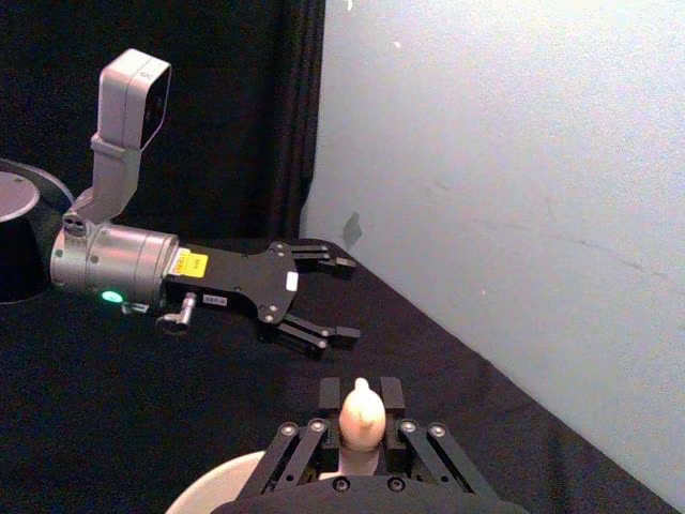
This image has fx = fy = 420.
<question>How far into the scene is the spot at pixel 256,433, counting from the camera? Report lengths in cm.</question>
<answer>35.5 cm.</answer>
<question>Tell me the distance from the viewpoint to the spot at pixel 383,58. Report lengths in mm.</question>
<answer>692 mm.</answer>
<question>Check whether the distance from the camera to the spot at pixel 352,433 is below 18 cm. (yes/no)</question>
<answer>Yes.</answer>
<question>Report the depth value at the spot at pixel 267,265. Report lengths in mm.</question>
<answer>339 mm.</answer>
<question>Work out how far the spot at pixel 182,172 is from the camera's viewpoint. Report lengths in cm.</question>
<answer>88.5 cm.</answer>
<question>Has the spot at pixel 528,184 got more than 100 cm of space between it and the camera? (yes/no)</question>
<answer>No.</answer>
